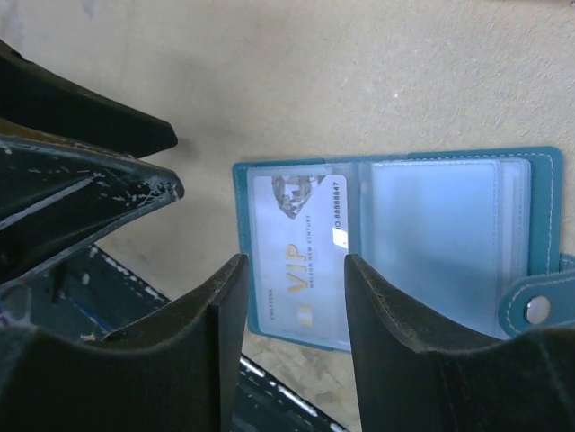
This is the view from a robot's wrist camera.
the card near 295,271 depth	8.3 in
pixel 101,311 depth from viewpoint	13.0 in
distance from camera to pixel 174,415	2.5 in
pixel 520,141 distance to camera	5.9 in
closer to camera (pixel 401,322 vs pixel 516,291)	pixel 401,322
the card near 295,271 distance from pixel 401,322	5.1 in
